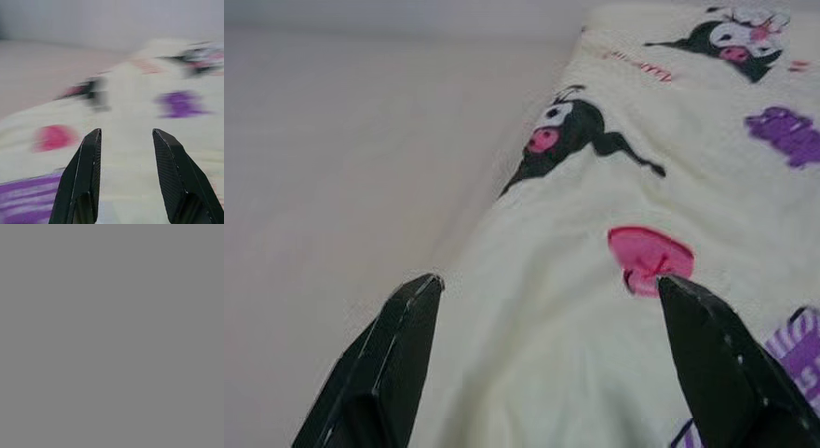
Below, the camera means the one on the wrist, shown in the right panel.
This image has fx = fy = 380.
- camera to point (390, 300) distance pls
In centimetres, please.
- It's about 8.9 centimeters away.
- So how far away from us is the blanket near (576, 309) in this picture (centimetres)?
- That's 26.8 centimeters.
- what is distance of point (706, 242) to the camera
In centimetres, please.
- Approximately 31.7 centimeters.
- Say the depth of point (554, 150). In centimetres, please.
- Close to 42.3 centimeters.
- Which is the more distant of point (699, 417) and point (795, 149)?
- I'd go with point (795, 149).
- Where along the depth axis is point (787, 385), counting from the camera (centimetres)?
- Somewhere near 6.9 centimeters.
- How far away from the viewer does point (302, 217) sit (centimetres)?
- About 44.0 centimeters.
